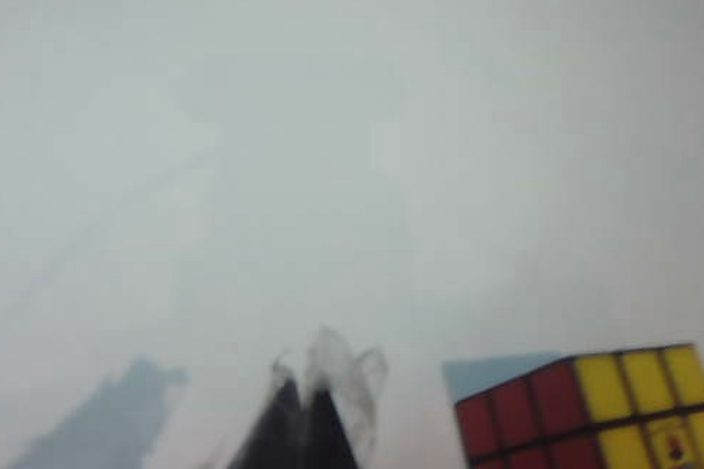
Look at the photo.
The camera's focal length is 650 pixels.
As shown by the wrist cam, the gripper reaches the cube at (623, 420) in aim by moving down.
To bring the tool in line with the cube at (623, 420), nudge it right.
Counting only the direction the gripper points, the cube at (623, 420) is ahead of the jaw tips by 59 millimetres.
